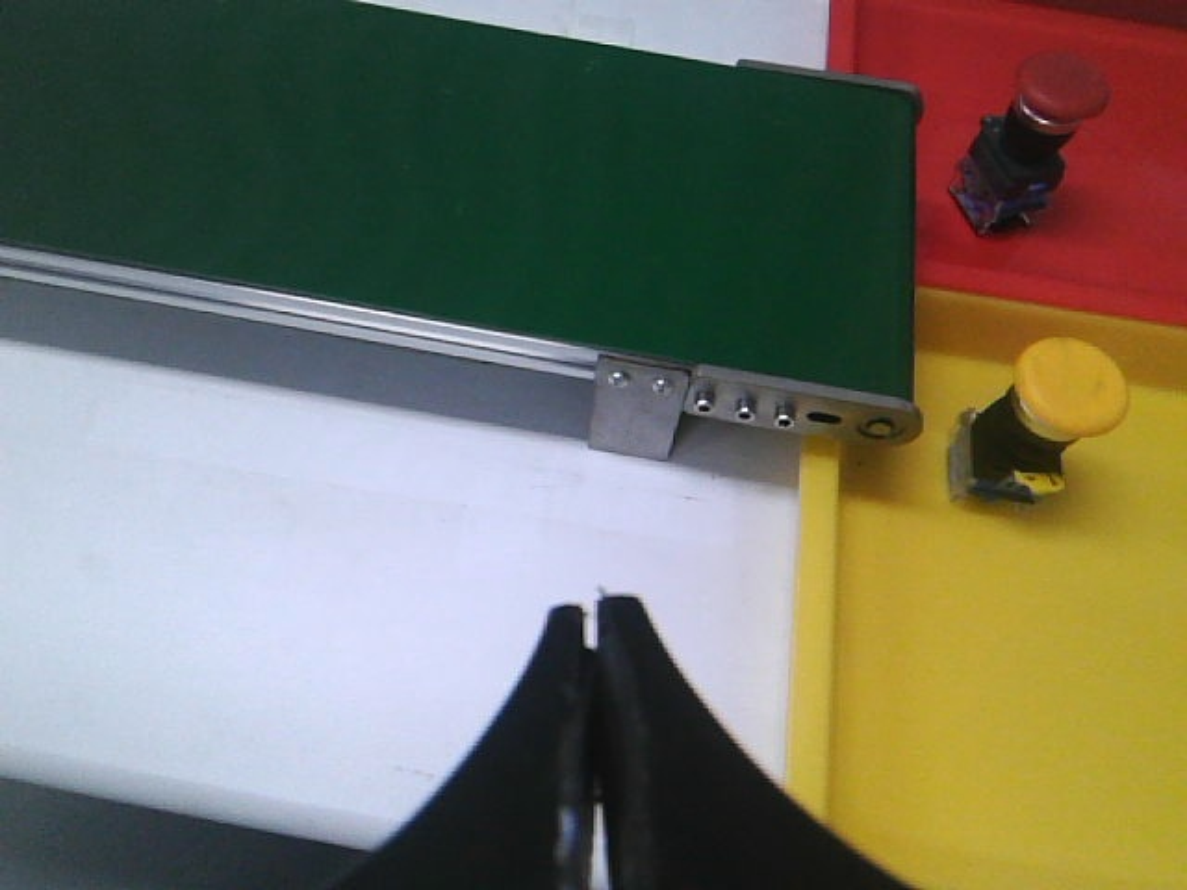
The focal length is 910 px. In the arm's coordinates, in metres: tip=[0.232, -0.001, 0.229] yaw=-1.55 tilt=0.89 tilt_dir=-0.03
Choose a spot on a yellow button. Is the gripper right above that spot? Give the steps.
Yellow button: pixel (1072, 394)
Spot straight below the gripper: (571, 851)
Offset right in the image ≈ 0.169 m
Offset up in the image ≈ 0.133 m
Image right, in the arm's axes = (cos(yaw), sin(yaw)) = (cos(-1.55), sin(-1.55)) = (0.021, -1.000)
Image up, in the arm's axes = (-sin(yaw), cos(yaw)) = (1.000, 0.021)
Move = offset right · image right + offset up · image up = 0.169 · (0.021, -1.000) + 0.133 · (1.000, 0.021) = (0.137, -0.166) m
Target = tip + move = (0.232, -0.001) + (0.137, -0.166) = (0.369, -0.167) m
Length of the move = √(0.137² + (-0.166)²) = 0.215 m
Lined up (within 0.02 m)? 0.215 ≥ 0.02, so no
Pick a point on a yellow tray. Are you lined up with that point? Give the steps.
Yellow tray: pixel (991, 694)
Spot straight below the gripper: (571, 851)
Offset right in the image ≈ 0.153 m
Offset up in the image ≈ 0.051 m
Image right, in the arm's axes = (cos(yaw), sin(yaw)) = (cos(-1.55), sin(-1.55)) = (0.021, -1.000)
Image up, in the arm's axes = (-sin(yaw), cos(yaw)) = (1.000, 0.021)
Move = offset right · image right + offset up · image up = 0.153 · (0.021, -1.000) + 0.051 · (1.000, 0.021) = (0.054, -0.152) m
Target = tip + move = (0.232, -0.001) + (0.054, -0.152) = (0.286, -0.153) m
Length of the move = √(0.054² + (-0.152)²) = 0.161 m
Lined up (within 0.02 m)? 0.161 ≥ 0.02, so no
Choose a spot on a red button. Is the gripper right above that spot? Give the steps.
Red button: pixel (1061, 84)
Spot straight below the gripper: (571, 851)
Offset right in the image ≈ 0.199 m
Offset up in the image ≈ 0.276 m
Image right, in the arm's axes = (cos(yaw), sin(yaw)) = (cos(-1.55), sin(-1.55)) = (0.021, -1.000)
Image up, in the arm's axes = (-sin(yaw), cos(yaw)) = (1.000, 0.021)
Move = offset right · image right + offset up · image up = 0.199 · (0.021, -1.000) + 0.276 · (1.000, 0.021) = (0.280, -0.193) m
Target = tip + move = (0.232, -0.001) + (0.280, -0.193) = (0.512, -0.194) m
Length of the move = √(0.280² + (-0.193)²) = 0.340 m
Lined up (within 0.02 m)? 0.340 ≥ 0.02, so no
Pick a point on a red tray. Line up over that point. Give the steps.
Red tray: pixel (1106, 249)
Spot straight below the gripper: (571, 851)
Offset right in the image ≈ 0.254 m
Offset up in the image ≈ 0.258 m
Image right, in the arm's axes = (cos(yaw), sin(yaw)) = (cos(-1.55), sin(-1.55)) = (0.021, -1.000)
Image up, in the arm's axes = (-sin(yaw), cos(yaw)) = (1.000, 0.021)
Move = offset right · image right + offset up · image up = 0.254 · (0.021, -1.000) + 0.258 · (1.000, 0.021) = (0.263, -0.249) m
Target = tip + move = (0.232, -0.001) + (0.263, -0.249) = (0.495, -0.250) m
Length of the move = √(0.263² + (-0.249)²) = 0.362 m
Lined up before the move (within 0.02 m)? 0.362 ≥ 0.02, so no
